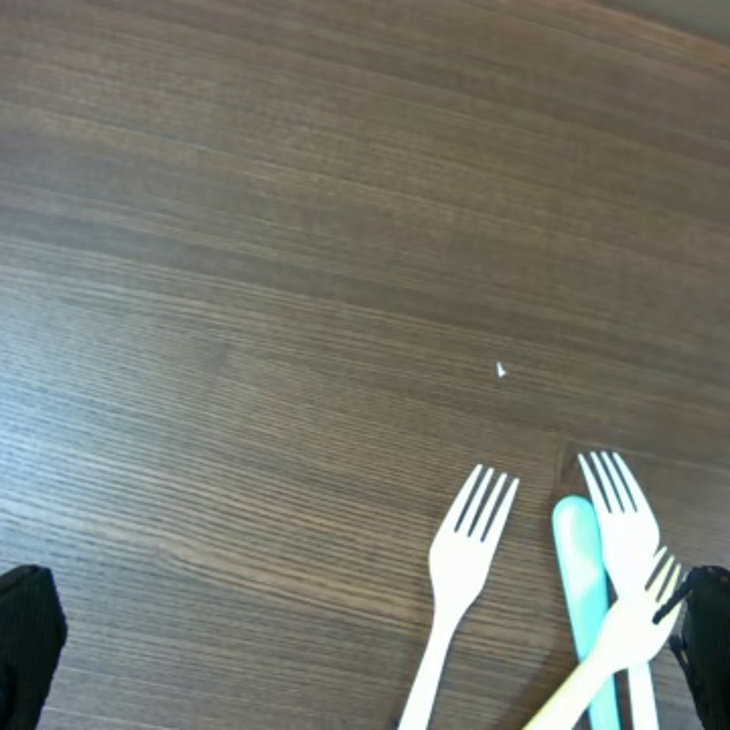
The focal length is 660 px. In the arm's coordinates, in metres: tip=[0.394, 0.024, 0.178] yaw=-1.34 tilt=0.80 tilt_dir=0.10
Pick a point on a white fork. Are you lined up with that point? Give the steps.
White fork: pixel (467, 538)
Going straight down, the gripper lands at: (308, 596)
Offset right in the picture ≈ 0.069 m
Offset up in the picture ≈ 0.025 m
Picture right, in the arm's axes = (cos(yaw), sin(yaw)) = (cos(-1.34), sin(-1.34)) = (0.229, -0.973)
Picture up, in the arm's axes = (-sin(yaw), cos(yaw)) = (0.973, 0.229)
Move = offset right * picture right + offset up * picture up = 0.069 * (0.229, -0.973) + 0.025 * (0.973, 0.229) = (0.040, -0.061) m
New position = tip + move = (0.394, 0.024) + (0.040, -0.061) = (0.434, -0.037) m
Length of the move = sqrt(0.040^2 + (-0.061)^2) = 0.073 m
Lined up (within 0.02 m)? 0.073 >= 0.02, so no
